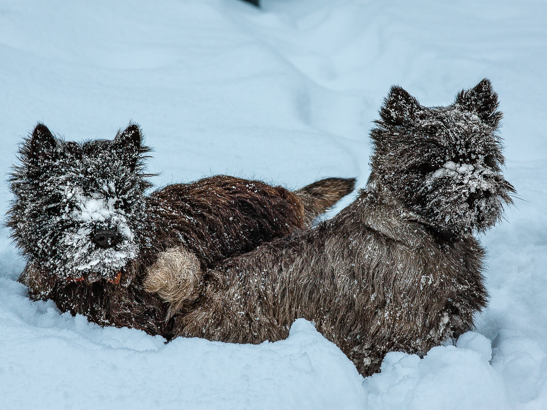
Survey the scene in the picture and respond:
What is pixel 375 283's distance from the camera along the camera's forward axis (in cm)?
271

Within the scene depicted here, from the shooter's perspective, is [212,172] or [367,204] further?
[212,172]

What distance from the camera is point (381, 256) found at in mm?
2722

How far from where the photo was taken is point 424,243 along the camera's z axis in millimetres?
2701

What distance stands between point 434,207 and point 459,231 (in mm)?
216

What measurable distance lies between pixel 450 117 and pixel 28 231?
7.54ft

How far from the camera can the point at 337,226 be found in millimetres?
2907

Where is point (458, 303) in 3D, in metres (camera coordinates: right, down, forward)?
(1.03, 0.55, 2.71)

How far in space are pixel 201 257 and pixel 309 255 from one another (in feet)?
2.11

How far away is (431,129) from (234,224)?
1285 millimetres

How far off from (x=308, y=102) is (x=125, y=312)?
13.0 ft

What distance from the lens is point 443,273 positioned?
2682mm

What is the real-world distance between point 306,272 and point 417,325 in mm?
670

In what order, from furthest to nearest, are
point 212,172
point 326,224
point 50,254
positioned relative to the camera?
point 212,172
point 326,224
point 50,254

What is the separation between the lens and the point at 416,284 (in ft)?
8.74

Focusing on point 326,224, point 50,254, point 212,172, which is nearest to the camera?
point 50,254

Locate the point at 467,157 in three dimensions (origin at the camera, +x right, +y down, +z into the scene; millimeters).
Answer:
(996, -246, 2497)

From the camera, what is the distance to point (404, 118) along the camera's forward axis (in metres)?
2.69

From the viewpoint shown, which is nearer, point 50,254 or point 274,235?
point 50,254

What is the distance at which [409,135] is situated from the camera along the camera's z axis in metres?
2.64

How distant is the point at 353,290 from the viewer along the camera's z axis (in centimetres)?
273

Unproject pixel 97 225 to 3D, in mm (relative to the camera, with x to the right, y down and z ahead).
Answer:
(-871, 100, 2447)
